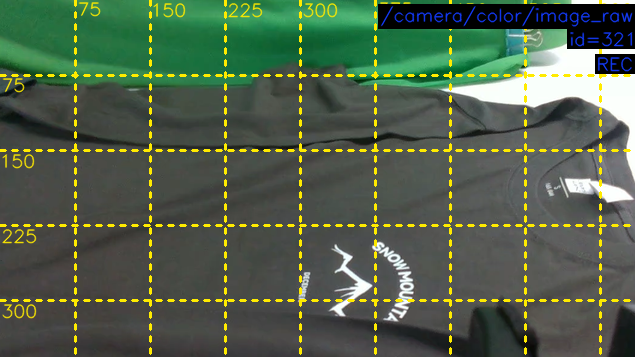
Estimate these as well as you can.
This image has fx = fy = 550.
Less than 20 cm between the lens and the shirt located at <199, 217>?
No
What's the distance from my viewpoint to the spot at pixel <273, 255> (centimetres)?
40.1 cm
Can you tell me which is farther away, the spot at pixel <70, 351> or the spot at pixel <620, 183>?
The spot at pixel <620, 183>
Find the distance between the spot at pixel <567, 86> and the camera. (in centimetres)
58.9 cm
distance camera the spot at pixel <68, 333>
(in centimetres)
35.1 cm
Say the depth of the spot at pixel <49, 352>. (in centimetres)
34.0 cm
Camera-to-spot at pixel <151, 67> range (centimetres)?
70.7 cm
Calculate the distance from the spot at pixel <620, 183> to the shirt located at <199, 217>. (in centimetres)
33.7 cm
